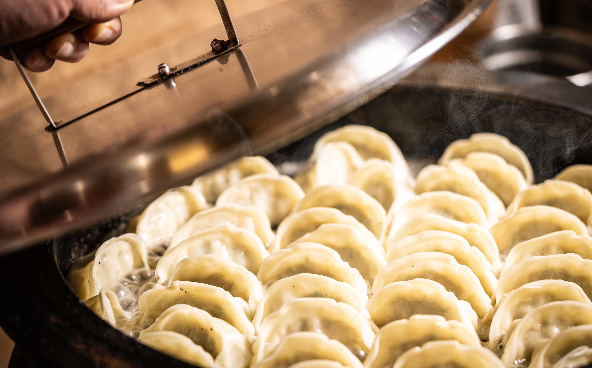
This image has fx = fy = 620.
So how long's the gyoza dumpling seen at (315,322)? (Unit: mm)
80 mm

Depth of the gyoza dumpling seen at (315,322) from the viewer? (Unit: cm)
45.7 cm

